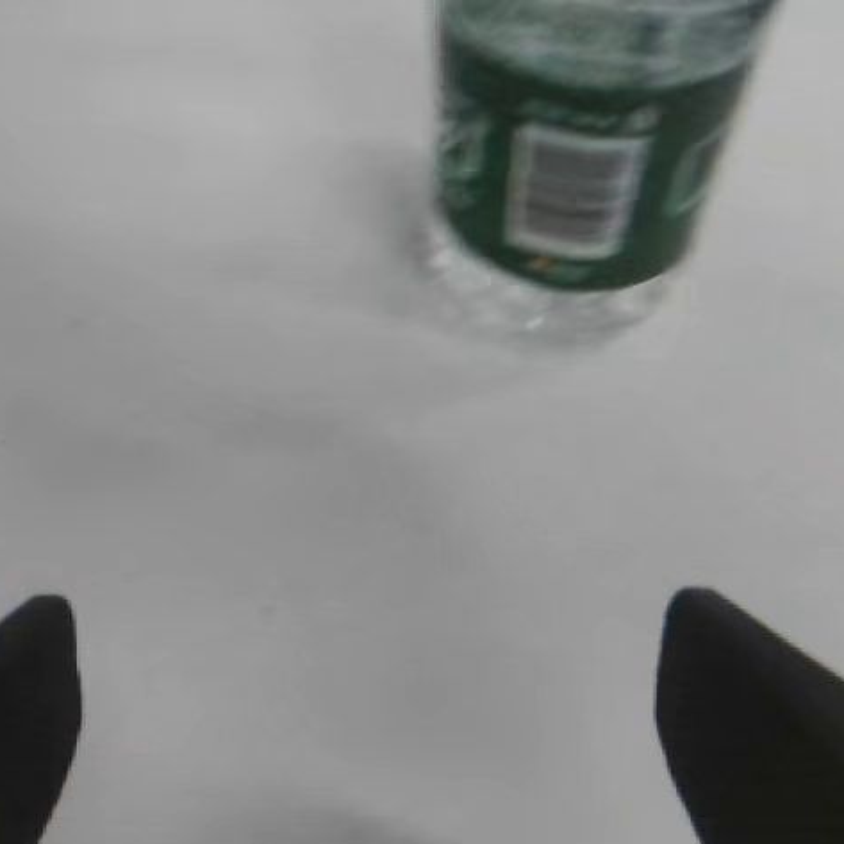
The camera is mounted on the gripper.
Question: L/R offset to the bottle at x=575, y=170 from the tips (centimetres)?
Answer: Close to 4.6 centimetres right.

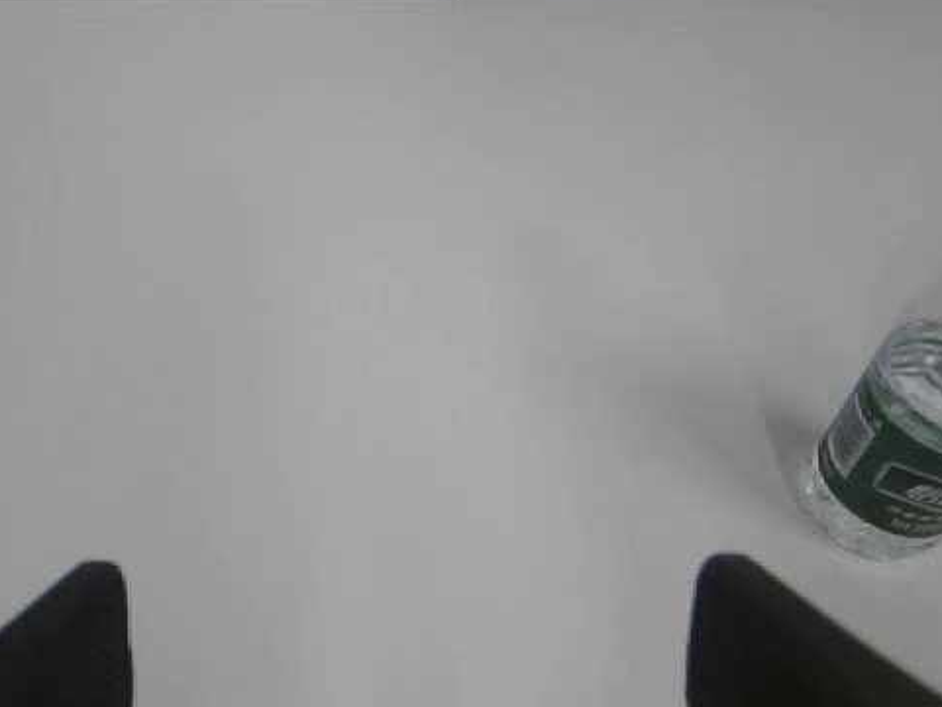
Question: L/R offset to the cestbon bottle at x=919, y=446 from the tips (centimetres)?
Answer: Close to 18.7 centimetres right.

